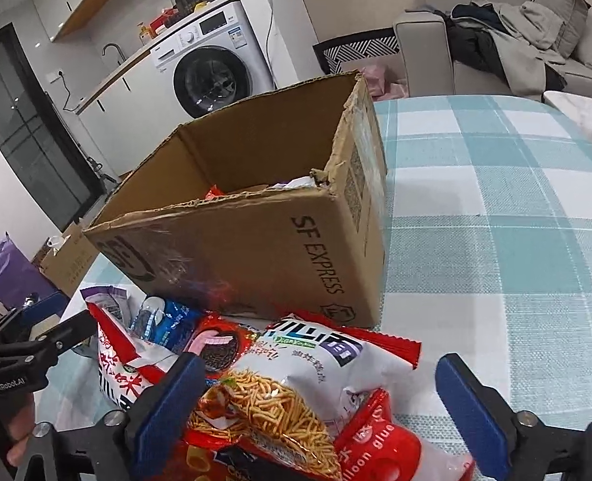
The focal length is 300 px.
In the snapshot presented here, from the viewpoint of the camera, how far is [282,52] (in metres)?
1.367

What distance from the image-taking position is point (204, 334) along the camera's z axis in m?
0.189

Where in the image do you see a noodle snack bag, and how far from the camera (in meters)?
[286,396], 0.102 meters

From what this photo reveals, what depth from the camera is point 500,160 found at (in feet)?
0.819

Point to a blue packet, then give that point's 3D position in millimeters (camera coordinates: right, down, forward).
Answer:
[170, 323], at (-99, 62, 211)

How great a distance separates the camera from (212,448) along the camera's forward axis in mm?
98

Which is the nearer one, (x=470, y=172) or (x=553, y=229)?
(x=553, y=229)

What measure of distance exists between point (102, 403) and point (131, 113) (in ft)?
7.660

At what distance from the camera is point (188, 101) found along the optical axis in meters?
1.650

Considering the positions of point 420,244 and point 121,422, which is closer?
point 121,422

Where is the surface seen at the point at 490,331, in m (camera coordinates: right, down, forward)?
(0.117, 0.052, 0.145)

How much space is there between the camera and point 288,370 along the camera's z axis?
0.112 m

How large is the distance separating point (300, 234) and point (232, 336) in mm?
91

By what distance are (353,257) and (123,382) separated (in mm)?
135

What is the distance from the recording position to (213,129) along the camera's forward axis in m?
0.288

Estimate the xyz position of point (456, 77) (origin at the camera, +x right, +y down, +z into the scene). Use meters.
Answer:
(0.628, -0.694, 0.955)

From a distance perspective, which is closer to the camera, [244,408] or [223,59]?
[244,408]

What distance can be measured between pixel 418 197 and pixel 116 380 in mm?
267

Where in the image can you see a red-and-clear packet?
[397, 473]

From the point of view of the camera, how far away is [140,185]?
253 mm
